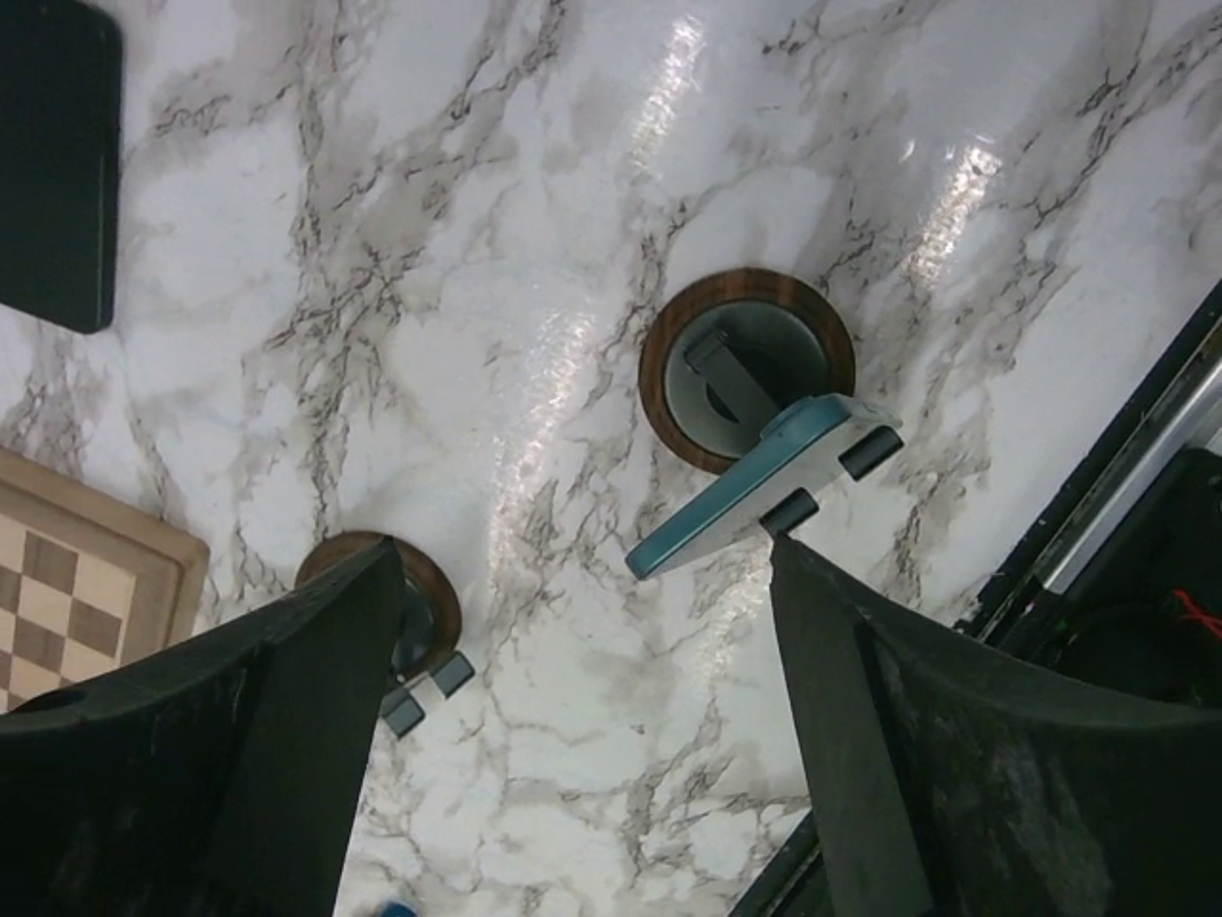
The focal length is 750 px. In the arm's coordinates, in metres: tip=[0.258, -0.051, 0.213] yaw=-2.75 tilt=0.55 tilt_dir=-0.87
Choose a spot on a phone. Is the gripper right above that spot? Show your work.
Phone: pixel (62, 46)
Going straight down, the gripper lands at: (679, 359)
Offset right in the picture ~ -0.265 m
Offset up in the picture ~ 0.129 m
Picture right, in the arm's axes = (cos(yaw), sin(yaw)) = (cos(-2.75), sin(-2.75)) = (-0.924, -0.382)
Picture up, in the arm's axes = (-sin(yaw), cos(yaw)) = (0.382, -0.924)
Move = offset right * picture right + offset up * picture up = -0.265 * (-0.924, -0.382) + 0.129 * (0.382, -0.924) = (0.294, -0.018) m
Target = tip + move = (0.258, -0.051) + (0.294, -0.018) = (0.552, -0.069) m
Distance to move = sqrt(0.294**2 + (-0.018)**2) = 0.295 m
Lined up (within 0.02 m)? 0.295 >= 0.02, so no
